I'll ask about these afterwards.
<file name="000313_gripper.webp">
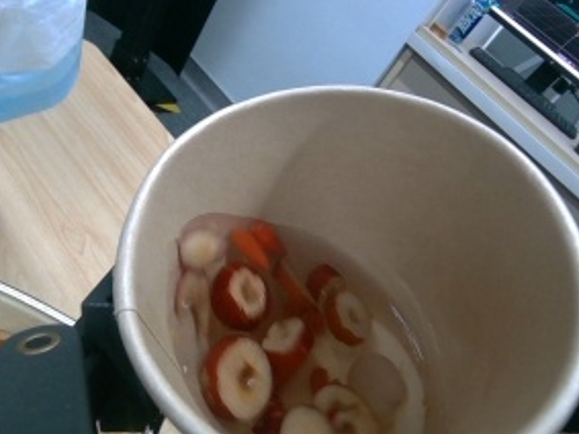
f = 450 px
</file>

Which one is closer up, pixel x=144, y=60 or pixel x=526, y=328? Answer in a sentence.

Pixel x=144, y=60 and pixel x=526, y=328 differ in depth, and the closer of them is pixel x=526, y=328.

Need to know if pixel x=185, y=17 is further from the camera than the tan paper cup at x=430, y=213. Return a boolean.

true

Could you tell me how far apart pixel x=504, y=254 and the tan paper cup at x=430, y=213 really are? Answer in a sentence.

The estimated distance from the tan paper cup at x=430, y=213 to pixel x=504, y=254 is 2.2 cm.

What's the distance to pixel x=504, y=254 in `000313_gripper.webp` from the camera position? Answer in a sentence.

Pixel x=504, y=254 in `000313_gripper.webp` has a depth from the camera of 8.8 cm.

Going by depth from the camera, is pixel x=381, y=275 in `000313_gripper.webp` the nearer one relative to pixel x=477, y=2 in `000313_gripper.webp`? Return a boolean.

true

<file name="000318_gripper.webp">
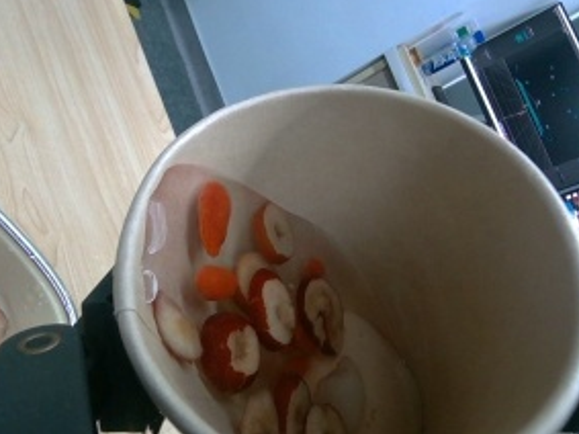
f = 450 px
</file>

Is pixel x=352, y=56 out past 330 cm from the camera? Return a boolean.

false

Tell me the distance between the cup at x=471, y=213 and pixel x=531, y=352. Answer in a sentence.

Measured point to point, the cup at x=471, y=213 and pixel x=531, y=352 are 3.0 cm apart.

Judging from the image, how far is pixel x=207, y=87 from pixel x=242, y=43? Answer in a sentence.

Taking depth into account, pixel x=207, y=87 and pixel x=242, y=43 are 20.8 cm apart.

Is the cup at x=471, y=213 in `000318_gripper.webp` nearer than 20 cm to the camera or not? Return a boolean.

true

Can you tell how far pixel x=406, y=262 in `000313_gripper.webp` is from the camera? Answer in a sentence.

Pixel x=406, y=262 in `000313_gripper.webp` appears at a camera distance of 12.0 cm.

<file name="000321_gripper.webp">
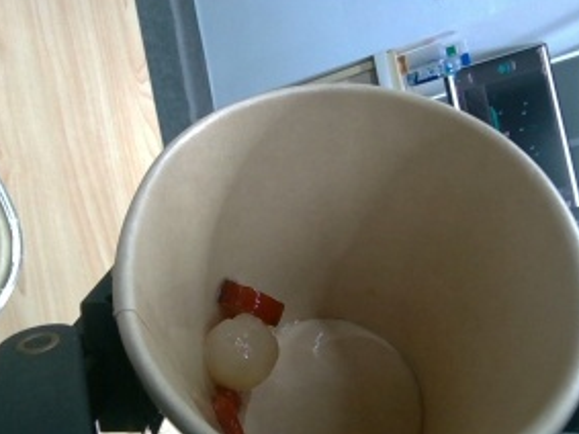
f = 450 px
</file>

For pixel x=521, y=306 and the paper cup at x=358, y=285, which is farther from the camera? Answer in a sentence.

Of pixel x=521, y=306 and the paper cup at x=358, y=285, the more distant from the viewpoint is the paper cup at x=358, y=285.

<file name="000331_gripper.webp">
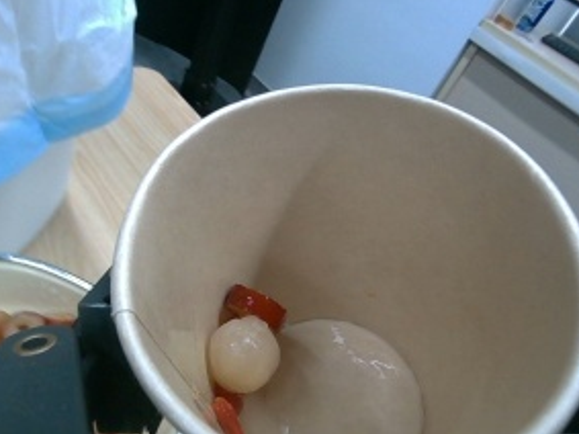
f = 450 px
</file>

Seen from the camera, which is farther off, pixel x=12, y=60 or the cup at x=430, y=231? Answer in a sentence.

Comparing how far pixel x=12, y=60 and the cup at x=430, y=231 are from the camera, the farther is pixel x=12, y=60.

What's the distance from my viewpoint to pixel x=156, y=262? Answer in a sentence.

Pixel x=156, y=262 has a depth from the camera of 8.1 cm.

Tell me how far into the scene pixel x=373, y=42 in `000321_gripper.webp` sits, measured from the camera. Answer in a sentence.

Pixel x=373, y=42 in `000321_gripper.webp` has a depth from the camera of 141.1 cm.

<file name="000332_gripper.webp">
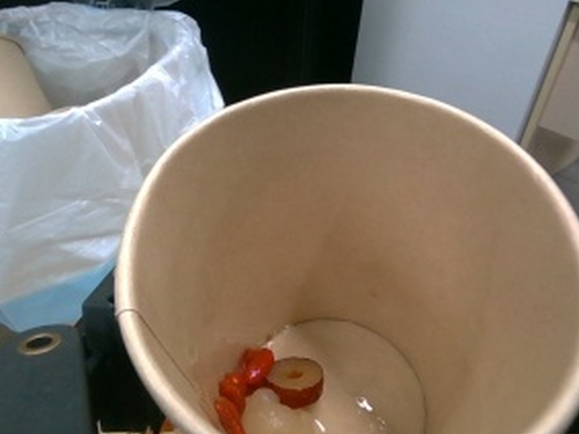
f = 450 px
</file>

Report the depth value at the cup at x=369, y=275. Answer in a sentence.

Relative to the camera, the cup at x=369, y=275 sits at a depth of 14.4 cm.

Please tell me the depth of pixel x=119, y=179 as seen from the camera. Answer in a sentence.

The camera sees pixel x=119, y=179 at a depth of 25.0 cm.

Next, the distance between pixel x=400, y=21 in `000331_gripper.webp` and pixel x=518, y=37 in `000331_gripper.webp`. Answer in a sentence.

Pixel x=400, y=21 in `000331_gripper.webp` and pixel x=518, y=37 in `000331_gripper.webp` sit about 35.9 cm from each other.

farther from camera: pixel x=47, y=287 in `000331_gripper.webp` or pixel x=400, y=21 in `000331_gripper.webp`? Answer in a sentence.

Comparing how far pixel x=47, y=287 in `000331_gripper.webp` and pixel x=400, y=21 in `000331_gripper.webp` are from the camera, the farther is pixel x=400, y=21 in `000331_gripper.webp`.

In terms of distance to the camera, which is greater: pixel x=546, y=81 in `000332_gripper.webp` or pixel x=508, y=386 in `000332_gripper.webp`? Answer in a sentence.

From the camera's viewpoint, the farther of pixel x=546, y=81 in `000332_gripper.webp` and pixel x=508, y=386 in `000332_gripper.webp` is pixel x=546, y=81 in `000332_gripper.webp`.

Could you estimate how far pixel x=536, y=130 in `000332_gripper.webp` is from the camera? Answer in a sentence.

Pixel x=536, y=130 in `000332_gripper.webp` sits 141.5 cm from the camera.

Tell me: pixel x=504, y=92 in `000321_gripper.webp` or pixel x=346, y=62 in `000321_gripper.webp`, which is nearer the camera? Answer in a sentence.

Pixel x=504, y=92 in `000321_gripper.webp` and pixel x=346, y=62 in `000321_gripper.webp` differ in depth, and the closer of them is pixel x=346, y=62 in `000321_gripper.webp`.

